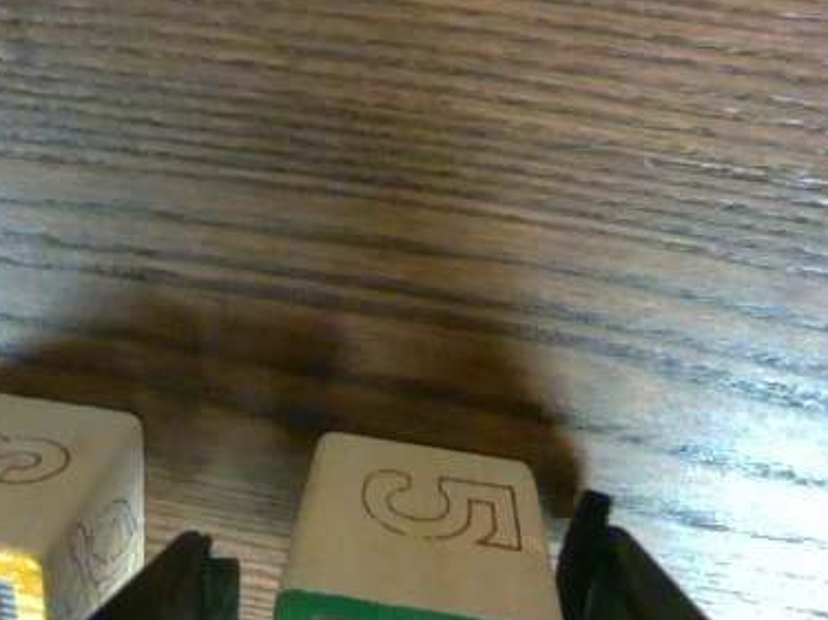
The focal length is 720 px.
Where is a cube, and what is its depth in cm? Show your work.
Location: (417, 616)
Opposite edges: (286, 573), (550, 573)
Apparent span = 550 - 286 = 264 px
Actual span: about 2.9 cm
Depth = focal length * actual span / apparent span = 720 * 2.9 / 264 = 7.9 cm
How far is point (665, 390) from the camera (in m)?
0.09
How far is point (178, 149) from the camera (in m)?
0.09
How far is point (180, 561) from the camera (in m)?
0.08
